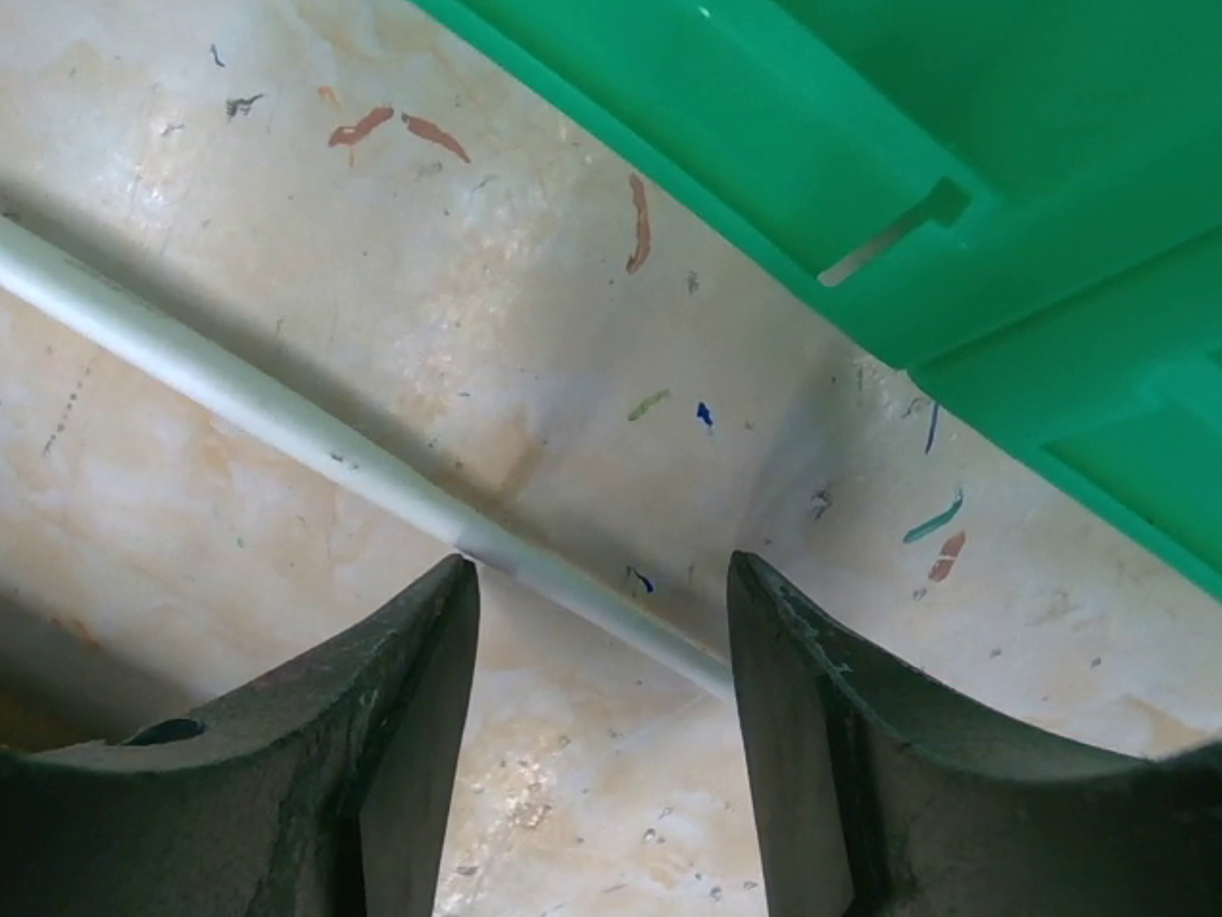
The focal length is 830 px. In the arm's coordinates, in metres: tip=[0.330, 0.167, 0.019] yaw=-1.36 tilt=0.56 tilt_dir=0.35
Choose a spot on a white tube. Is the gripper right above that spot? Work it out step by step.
White tube: pixel (83, 300)
Where the gripper would land: (605, 565)
Gap right in the image ~ -0.088 m
Gap up in the image ~ 0.048 m
Image right, in the arm's axes = (cos(yaw), sin(yaw)) = (cos(-1.36), sin(-1.36)) = (0.209, -0.978)
Image up, in the arm's axes = (-sin(yaw), cos(yaw)) = (0.978, 0.209)
Move = gap right * image right + gap up * image up = -0.088 * (0.209, -0.978) + 0.048 * (0.978, 0.209) = (0.029, 0.096) m
New position = tip + move = (0.330, 0.167) + (0.029, 0.096) = (0.359, 0.263) m
Distance to move = sqrt(0.029**2 + 0.096**2) = 0.100 m
Lined up (within 0.02 m)? 0.100 >= 0.02, so no
